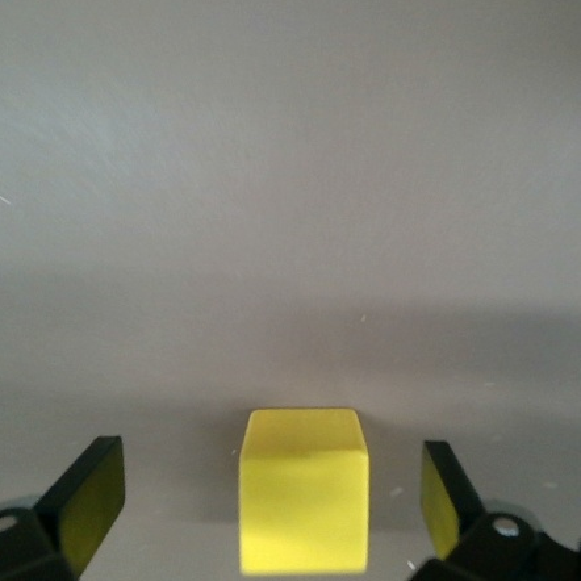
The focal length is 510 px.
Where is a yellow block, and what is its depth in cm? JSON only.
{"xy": [304, 506], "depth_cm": 19.7}
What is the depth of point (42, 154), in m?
0.233
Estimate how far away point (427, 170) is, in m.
0.231
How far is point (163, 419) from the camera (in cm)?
24.2
